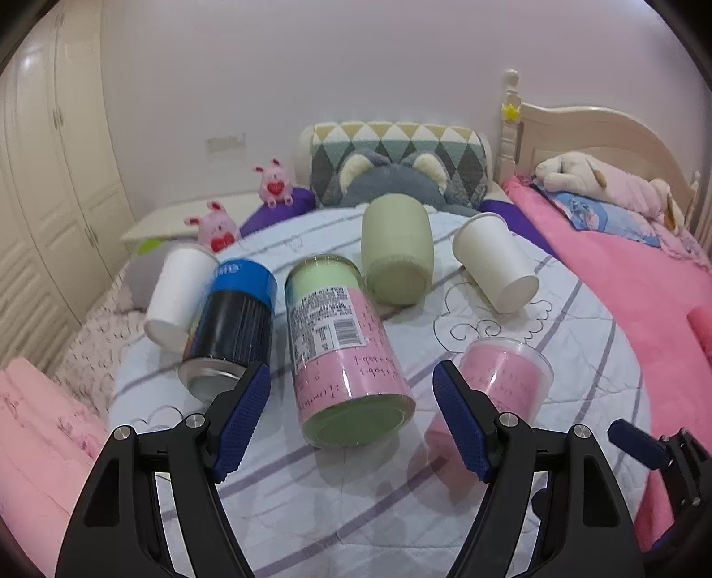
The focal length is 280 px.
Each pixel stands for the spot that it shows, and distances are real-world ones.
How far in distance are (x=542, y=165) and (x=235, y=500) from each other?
128.8 cm

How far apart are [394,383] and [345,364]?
2.8 cm

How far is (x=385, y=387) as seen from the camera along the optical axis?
133mm

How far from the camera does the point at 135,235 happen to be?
109.0 centimetres

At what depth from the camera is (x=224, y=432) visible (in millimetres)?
66

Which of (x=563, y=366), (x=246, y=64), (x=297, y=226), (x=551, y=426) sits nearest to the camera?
(x=551, y=426)

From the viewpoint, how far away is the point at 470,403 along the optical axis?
8.1 cm

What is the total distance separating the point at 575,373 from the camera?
0.179m

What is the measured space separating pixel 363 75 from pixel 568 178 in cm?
90.0

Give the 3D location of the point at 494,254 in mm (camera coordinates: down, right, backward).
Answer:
(-33, 131, -237)

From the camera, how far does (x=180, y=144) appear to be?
1.119 metres

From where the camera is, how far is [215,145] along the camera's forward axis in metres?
1.126

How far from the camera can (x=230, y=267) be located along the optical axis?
0.702ft

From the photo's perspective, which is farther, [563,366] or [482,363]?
[563,366]

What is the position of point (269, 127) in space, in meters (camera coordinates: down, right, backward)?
(-0.734, -0.390, -1.058)

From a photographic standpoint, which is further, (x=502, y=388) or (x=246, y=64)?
(x=246, y=64)

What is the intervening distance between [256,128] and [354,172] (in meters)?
0.603

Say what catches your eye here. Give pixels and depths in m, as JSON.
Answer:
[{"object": "pillow", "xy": [396, 155], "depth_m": 0.895}, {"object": "blue-black can", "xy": [235, 325], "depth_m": 0.171}, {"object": "green cup", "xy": [396, 253], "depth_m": 0.233}, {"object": "white paper cup", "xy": [177, 293], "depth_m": 0.205}]
